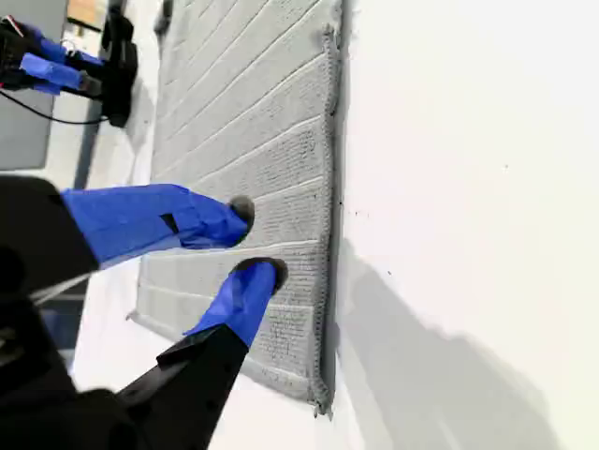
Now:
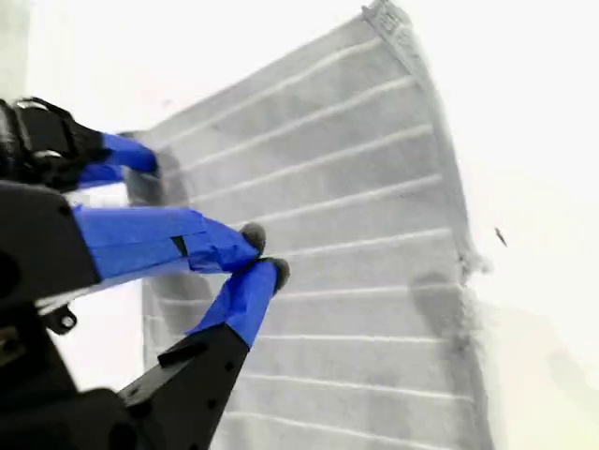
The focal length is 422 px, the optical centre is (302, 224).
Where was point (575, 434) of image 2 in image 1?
[417, 107]
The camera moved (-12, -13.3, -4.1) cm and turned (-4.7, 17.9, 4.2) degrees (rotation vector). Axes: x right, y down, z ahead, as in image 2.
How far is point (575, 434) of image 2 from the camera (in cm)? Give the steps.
In image 1: (417, 107)
Lens distortion: small
With the camera's turn undone = (417, 107) rotated by (4.7, -17.9, -4.2) degrees = (274, 70)
Shift in y = 70 - 434 = -364 px
Pixels from centre = 70 - 224 = -154 px
Depth = (focal length · move down - pixels from centre · move ahead) / shift = (422 · (-13.3) - (-154) · (-4.1)) / (-364) = (-5612.6 - 631.4) / (-364) = -6244 / (-364) = 17.2 cm
